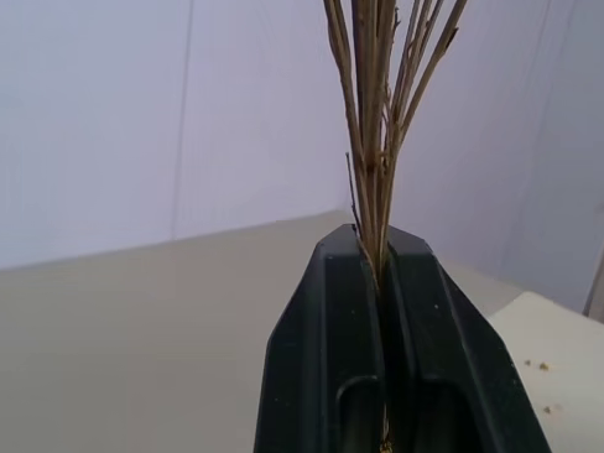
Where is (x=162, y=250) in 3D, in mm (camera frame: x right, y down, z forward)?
(-196, 33, 697)

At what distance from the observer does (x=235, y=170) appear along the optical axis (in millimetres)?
756

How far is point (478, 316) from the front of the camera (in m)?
0.069

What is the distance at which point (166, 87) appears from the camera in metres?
0.632

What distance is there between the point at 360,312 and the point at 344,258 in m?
0.011

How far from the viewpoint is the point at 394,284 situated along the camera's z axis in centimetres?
7.1

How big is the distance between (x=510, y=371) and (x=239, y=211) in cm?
73.8

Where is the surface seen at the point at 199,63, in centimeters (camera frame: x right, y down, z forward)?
(-13.7, -22.0, 65.2)

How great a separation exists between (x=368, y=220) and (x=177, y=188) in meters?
0.648

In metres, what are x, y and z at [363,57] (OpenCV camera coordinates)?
(0.010, -0.026, 0.074)

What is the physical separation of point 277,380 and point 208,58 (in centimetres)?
65.6

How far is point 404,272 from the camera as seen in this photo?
0.238 feet

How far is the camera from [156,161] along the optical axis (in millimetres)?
660

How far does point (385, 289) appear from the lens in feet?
0.245

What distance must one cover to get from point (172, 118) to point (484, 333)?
64.0 centimetres

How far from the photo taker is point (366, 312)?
0.221ft

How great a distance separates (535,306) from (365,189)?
716 mm

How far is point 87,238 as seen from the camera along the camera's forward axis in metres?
0.629
